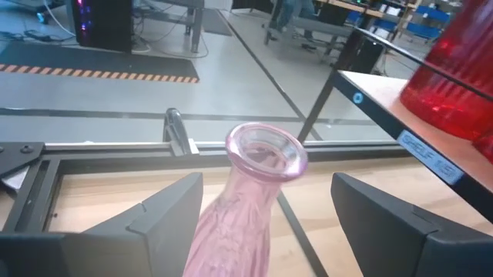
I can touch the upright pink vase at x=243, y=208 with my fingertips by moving 1.2cm to the left, 0.7cm down and 0.7cm back.
